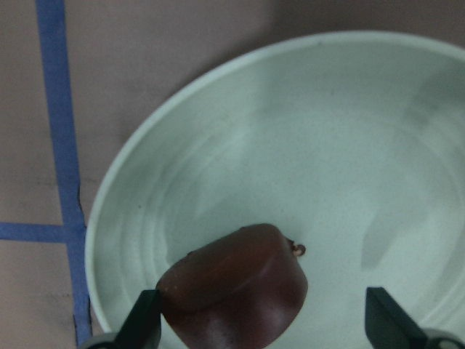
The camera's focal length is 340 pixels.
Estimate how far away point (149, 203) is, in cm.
14.3
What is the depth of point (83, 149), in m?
0.142
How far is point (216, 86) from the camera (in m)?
0.110
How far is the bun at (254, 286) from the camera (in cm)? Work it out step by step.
Physical span ≈ 5.7 cm
Endpoints: (171, 327), (299, 265)
Span in pixels = √((299 − 171)² + (327 − 265)²) = 142 px
Distance = focal length × physical span / span in pixels = 340 × 5.7 / 142 = 13.6 cm
